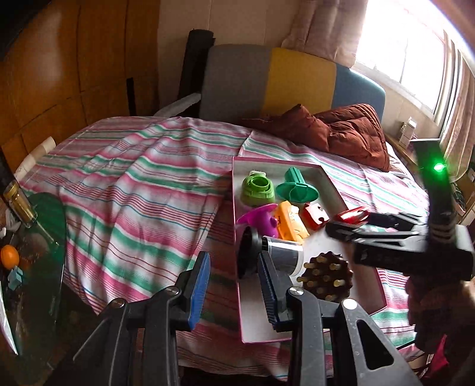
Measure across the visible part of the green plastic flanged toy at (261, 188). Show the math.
Actual size ≈ 4.6 cm
Endpoints: (242, 188), (273, 188)
Size in pixels = 273 − 242 = 31 px
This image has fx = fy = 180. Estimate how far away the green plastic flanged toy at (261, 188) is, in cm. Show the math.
Depth = focal length × actual size / size in pixels = 180 × 4.6 / 31 = 26.7 cm
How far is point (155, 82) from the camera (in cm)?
108.6
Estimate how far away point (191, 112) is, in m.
1.00
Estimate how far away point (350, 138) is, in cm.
44.0
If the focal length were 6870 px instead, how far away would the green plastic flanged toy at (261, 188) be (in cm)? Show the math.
Depth = focal length × actual size / size in pixels = 6870 × 4.6 / 31 = 1019.4 cm
